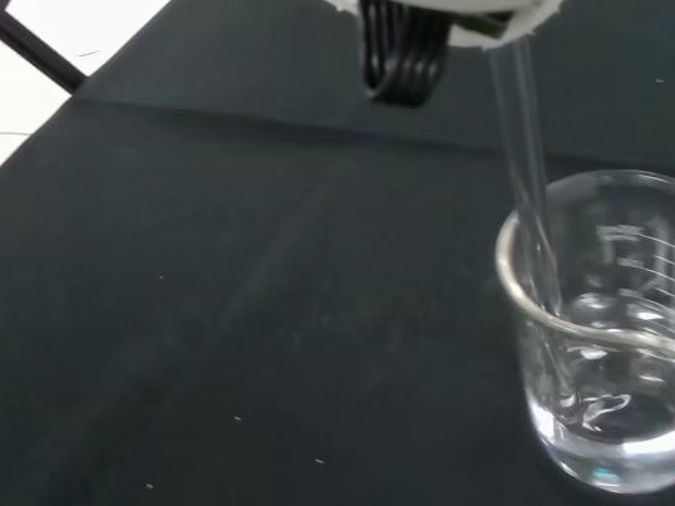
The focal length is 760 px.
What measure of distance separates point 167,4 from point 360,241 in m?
0.349

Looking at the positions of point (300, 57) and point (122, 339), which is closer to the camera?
point (122, 339)

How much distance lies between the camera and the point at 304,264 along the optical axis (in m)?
0.395

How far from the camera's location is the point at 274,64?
533 mm

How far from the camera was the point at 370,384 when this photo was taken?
33.5 cm

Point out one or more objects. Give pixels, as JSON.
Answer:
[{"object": "glass rod", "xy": [531, 219]}]

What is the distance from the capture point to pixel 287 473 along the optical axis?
12.45 inches

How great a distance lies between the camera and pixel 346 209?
41.5 cm

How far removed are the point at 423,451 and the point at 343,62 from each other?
294mm

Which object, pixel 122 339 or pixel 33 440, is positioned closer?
pixel 33 440

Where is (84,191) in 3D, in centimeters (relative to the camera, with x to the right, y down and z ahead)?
(-15.9, -3.9, 48.9)

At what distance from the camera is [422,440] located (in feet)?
1.017

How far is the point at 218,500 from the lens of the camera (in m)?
0.317

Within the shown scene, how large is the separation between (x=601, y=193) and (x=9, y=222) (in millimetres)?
374

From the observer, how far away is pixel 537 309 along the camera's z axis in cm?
21.8

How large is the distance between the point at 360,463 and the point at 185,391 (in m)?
0.097

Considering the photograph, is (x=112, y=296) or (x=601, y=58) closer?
(x=112, y=296)

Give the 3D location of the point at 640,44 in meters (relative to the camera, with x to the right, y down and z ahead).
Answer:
(0.176, -0.121, 0.443)
